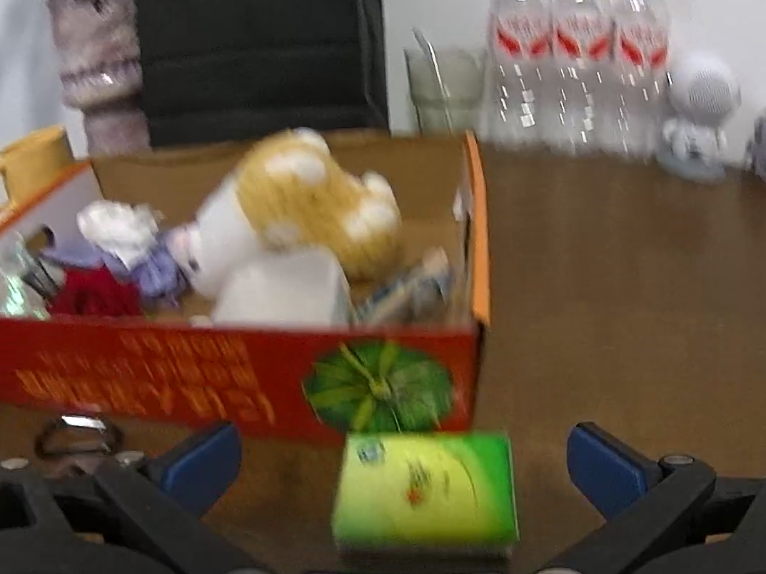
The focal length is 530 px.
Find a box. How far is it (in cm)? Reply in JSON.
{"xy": [191, 358], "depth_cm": 20.4}
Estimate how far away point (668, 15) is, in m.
0.440
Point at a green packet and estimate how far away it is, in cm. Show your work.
Location: (425, 494)
Opposite edges: (335, 494), (514, 494)
Apparent size = 514 - 335 = 179 px
Real size: about 6.7 cm
Distance = focal length * real size / apparent size = 530 * 6.7 / 179 = 19.8 cm
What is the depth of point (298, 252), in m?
0.279
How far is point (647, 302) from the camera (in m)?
0.319
